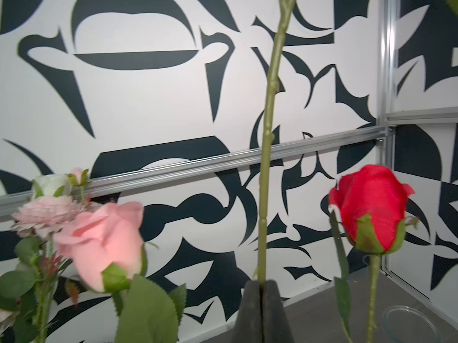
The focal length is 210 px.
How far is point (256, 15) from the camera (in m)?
0.454
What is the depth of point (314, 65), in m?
0.525
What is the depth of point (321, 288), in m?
0.650
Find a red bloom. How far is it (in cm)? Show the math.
Position in the image: (370, 193)
Endpoints: (353, 240), (382, 166)
Span in pixels = sqrt((382 - 353)^2 + (240 - 166)^2) = 79 px
True span: about 5.2 cm
Distance = focal length * true span / span in pixels = 210 * 5.2 / 79 = 13.8 cm
